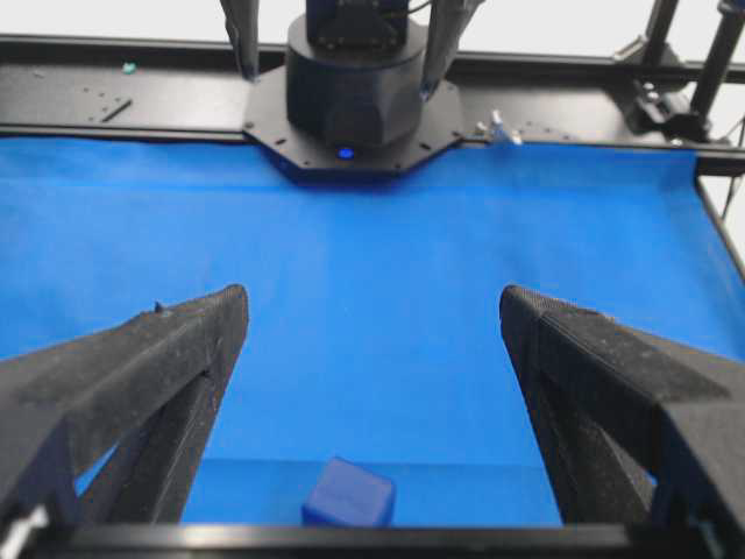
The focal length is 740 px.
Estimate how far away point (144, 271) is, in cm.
57.4
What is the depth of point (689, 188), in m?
0.664
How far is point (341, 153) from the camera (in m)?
0.643
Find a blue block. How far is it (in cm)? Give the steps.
Location: (350, 495)
Edge pixels: (312, 491), (393, 494)
Size in the image = √((393 - 312)² + (494 - 491)²) = 81 px
Real size ≈ 4.2 cm
Depth = focal length · real size / size in the image = 740 · 4.2 / 81 = 38.4 cm
